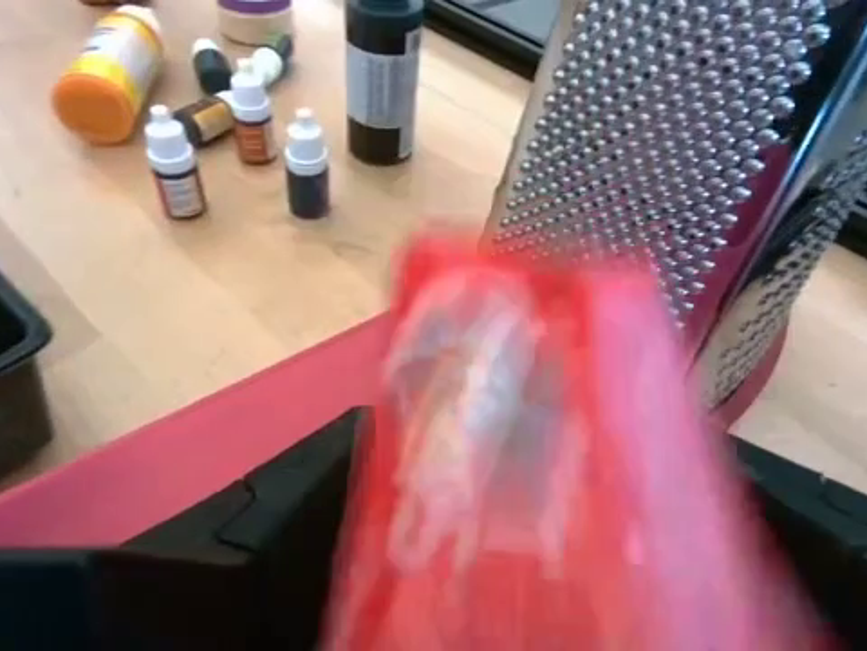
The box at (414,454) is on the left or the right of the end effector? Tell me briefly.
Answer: In this image, the box at (414,454) sits on the gripper's left.
